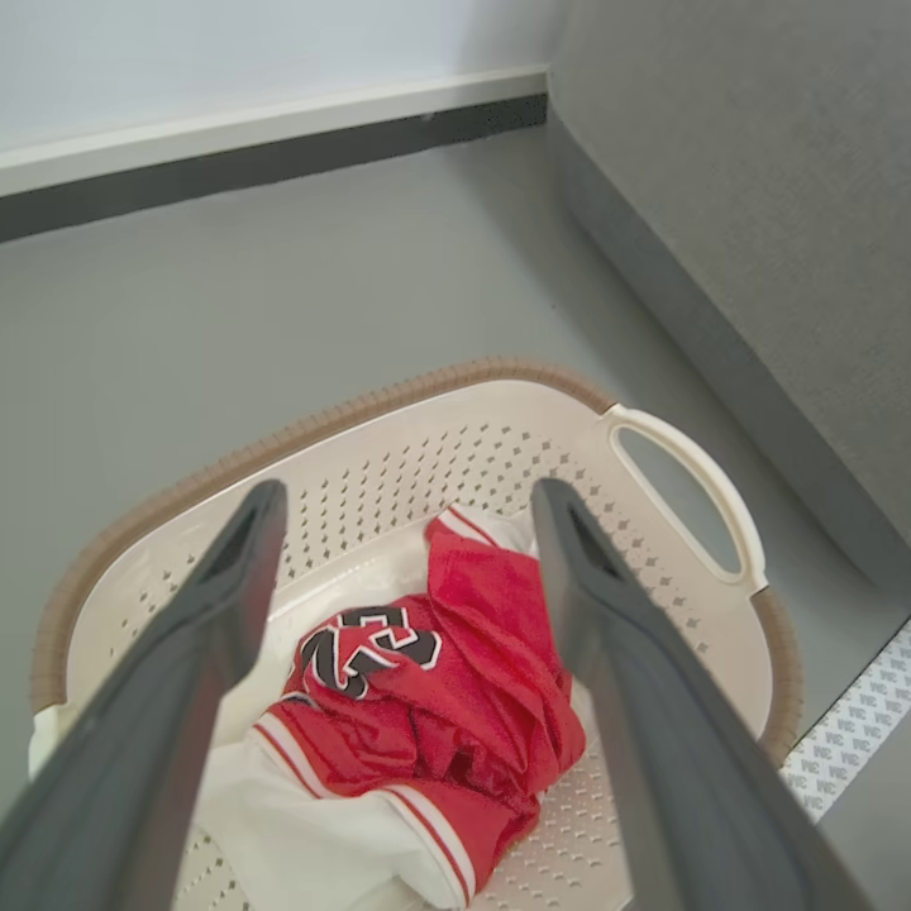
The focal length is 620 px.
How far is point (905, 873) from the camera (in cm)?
36.9
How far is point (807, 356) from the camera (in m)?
0.39
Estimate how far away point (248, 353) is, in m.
0.46
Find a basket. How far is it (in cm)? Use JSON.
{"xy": [454, 438], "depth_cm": 34.8}
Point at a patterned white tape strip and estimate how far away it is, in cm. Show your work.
Pixel: (831, 754)
Edge pixels: (840, 696), (888, 735)
Size in pixels = √((888 - 840)² + (735 - 696)²) = 62 px
Physical size ≈ 4.2 cm
Distance = focal length · physical size / size in pixels = 620 · 4.2 / 62 = 42.0 cm
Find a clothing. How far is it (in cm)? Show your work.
Pixel: (415, 738)
Edge pixels: (303, 637), (529, 831)
Size in pixels = √((529 - 303)² + (831 - 637)²) = 298 px
Physical size ≈ 15.8 cm
Distance = focal length · physical size / size in pixels = 620 · 15.8 / 298 = 32.9 cm
